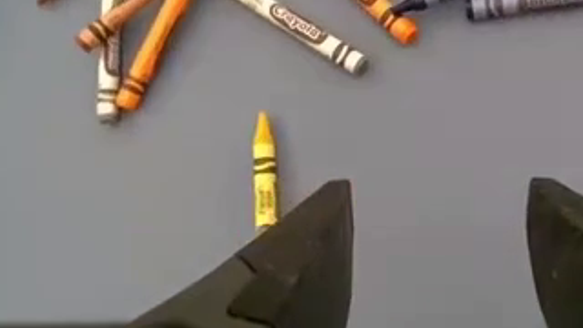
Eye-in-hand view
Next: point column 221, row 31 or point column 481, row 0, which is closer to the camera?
point column 481, row 0

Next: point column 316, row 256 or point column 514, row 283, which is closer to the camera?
point column 316, row 256

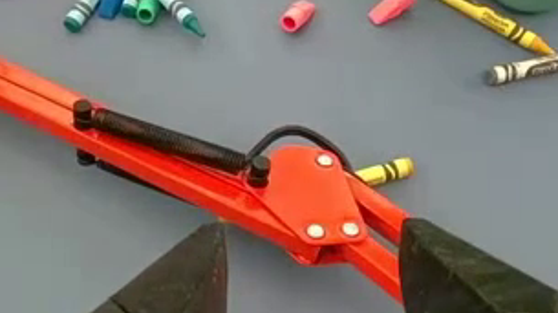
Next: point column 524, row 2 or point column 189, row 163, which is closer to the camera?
point column 189, row 163

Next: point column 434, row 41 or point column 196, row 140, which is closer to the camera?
point column 196, row 140

